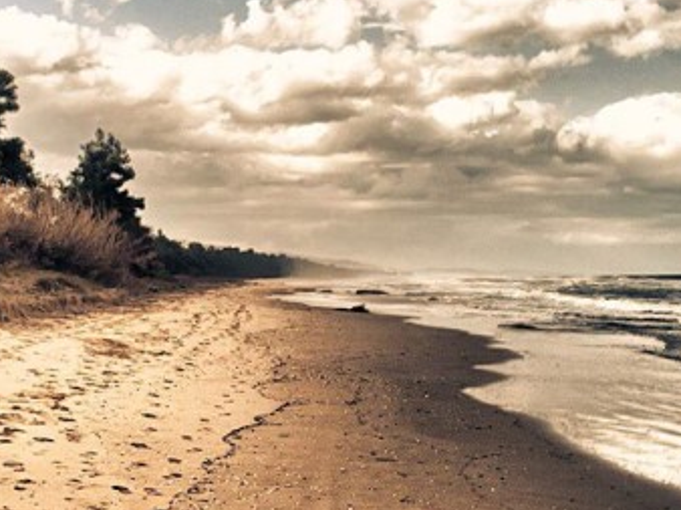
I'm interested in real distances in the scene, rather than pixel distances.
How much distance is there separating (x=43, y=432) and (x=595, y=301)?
129 ft

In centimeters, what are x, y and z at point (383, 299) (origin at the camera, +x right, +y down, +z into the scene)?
(219, 229, 4222)

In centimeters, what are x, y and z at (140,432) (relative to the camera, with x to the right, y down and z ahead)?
(-190, 166, 737)

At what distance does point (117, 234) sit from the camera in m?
38.2

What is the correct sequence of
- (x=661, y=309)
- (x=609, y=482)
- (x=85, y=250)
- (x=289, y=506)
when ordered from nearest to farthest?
(x=289, y=506)
(x=609, y=482)
(x=85, y=250)
(x=661, y=309)

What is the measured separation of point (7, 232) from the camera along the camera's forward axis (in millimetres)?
23834

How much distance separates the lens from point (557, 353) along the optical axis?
56.2 feet

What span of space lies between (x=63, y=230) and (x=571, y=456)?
22.8m

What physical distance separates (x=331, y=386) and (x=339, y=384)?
24 cm

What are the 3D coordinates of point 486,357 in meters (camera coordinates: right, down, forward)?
(2.84, 2.00, 16.03)

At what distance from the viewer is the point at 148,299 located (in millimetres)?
28935

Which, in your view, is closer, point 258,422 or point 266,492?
point 266,492

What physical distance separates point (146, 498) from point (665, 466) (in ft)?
15.2

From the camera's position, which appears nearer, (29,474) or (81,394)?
(29,474)

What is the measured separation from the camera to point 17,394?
8.15 m

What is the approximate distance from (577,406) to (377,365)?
426 centimetres

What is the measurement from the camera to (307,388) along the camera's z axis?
11159 millimetres

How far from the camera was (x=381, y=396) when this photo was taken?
35.2 feet

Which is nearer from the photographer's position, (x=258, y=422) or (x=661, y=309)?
(x=258, y=422)

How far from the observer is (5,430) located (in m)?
6.61

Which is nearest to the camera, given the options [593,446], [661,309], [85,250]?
[593,446]

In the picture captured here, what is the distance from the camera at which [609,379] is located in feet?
42.8

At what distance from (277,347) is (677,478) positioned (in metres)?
10.3
